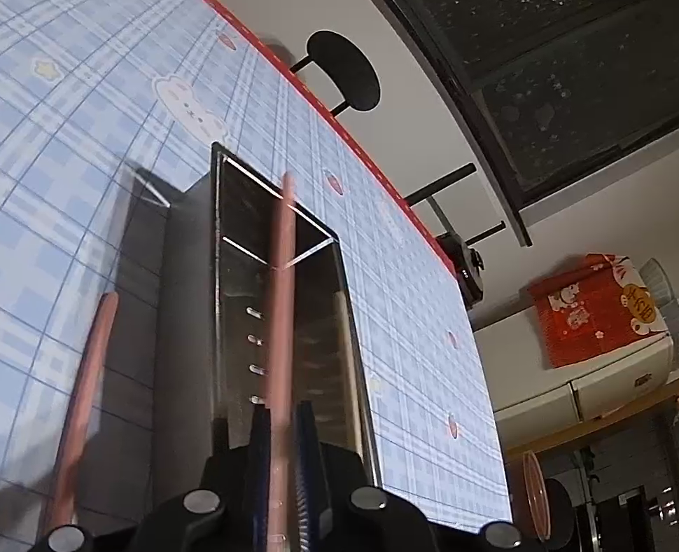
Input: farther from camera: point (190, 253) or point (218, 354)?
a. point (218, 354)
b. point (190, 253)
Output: b
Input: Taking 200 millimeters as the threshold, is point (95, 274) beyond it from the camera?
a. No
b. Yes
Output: a
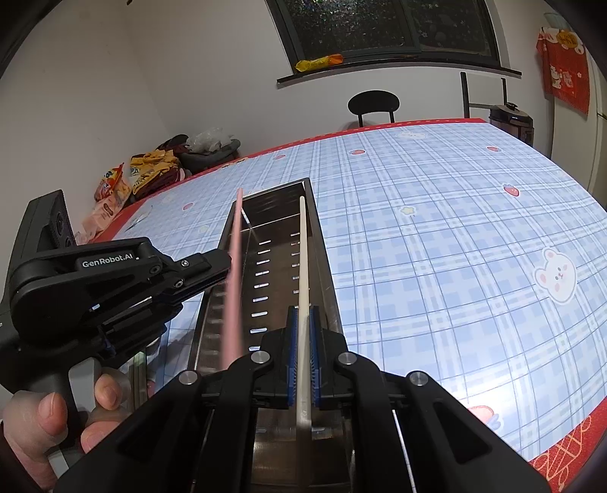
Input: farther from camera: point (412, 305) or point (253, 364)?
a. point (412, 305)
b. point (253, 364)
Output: a
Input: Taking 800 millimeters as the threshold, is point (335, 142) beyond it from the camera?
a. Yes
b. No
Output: b
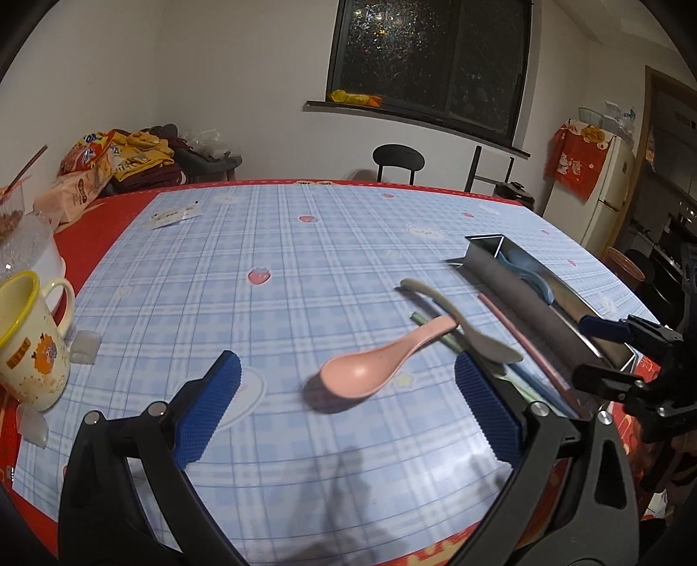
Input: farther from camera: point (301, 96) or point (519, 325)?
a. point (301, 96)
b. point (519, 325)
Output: a
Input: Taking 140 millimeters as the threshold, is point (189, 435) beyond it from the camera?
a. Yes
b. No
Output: b
